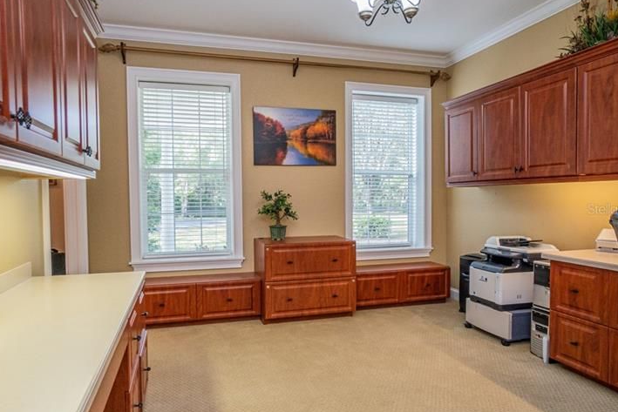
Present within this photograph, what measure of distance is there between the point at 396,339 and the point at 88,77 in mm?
3095

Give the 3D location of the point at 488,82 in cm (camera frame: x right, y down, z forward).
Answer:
(197, -136, 429)

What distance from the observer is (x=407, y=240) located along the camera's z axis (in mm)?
4943

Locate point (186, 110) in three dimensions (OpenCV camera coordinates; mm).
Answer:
(-1306, -1025, 4098)

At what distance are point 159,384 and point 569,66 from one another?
3712 mm

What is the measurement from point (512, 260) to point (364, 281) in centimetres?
153

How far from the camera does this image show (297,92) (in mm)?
4413

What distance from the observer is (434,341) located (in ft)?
11.2

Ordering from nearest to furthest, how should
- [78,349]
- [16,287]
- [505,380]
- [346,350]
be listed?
1. [78,349]
2. [16,287]
3. [505,380]
4. [346,350]

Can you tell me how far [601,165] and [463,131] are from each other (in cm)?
141

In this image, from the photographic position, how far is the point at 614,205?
119 inches

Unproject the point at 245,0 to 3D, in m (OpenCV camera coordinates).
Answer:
(-0.56, -1.80, 3.38)

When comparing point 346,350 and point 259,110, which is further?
point 259,110

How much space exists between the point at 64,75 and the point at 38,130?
17.3 inches

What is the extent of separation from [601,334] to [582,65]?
6.11 feet

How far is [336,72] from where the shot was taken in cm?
455

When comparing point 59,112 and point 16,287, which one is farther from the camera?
point 16,287

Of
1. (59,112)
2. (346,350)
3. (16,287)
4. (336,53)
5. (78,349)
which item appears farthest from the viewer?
(336,53)

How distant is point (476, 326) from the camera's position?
3.65 meters

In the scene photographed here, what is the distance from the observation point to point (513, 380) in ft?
8.81

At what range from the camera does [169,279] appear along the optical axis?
3.95 m

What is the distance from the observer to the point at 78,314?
160 cm
